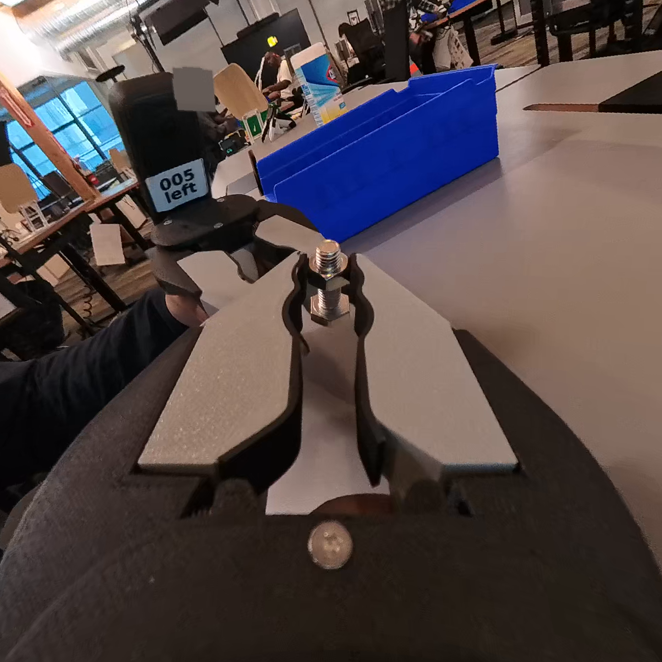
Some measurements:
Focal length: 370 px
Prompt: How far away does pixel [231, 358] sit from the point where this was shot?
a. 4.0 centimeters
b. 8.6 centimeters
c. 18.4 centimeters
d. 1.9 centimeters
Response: b

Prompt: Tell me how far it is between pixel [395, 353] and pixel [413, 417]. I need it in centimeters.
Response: 1.8 centimeters

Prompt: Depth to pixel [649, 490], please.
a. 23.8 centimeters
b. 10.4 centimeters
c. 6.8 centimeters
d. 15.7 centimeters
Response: d

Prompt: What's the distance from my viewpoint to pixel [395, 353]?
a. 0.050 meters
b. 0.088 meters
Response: b

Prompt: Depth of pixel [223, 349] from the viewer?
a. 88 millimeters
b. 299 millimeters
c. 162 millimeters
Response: a

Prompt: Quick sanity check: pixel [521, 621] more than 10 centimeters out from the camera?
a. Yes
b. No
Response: b

